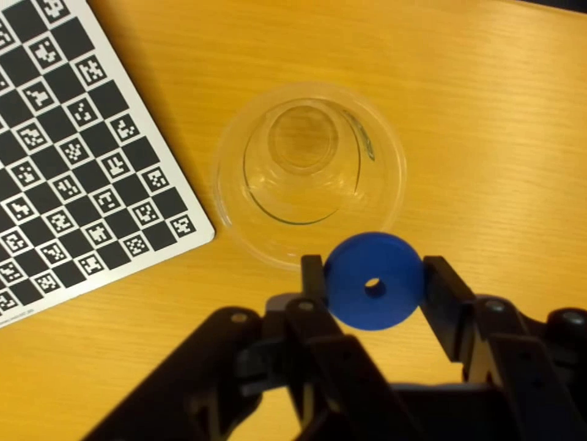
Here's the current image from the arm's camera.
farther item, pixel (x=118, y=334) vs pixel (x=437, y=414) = pixel (x=118, y=334)
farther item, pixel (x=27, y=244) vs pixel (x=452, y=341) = pixel (x=27, y=244)
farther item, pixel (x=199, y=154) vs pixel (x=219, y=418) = pixel (x=199, y=154)
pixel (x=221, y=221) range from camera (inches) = 13.1
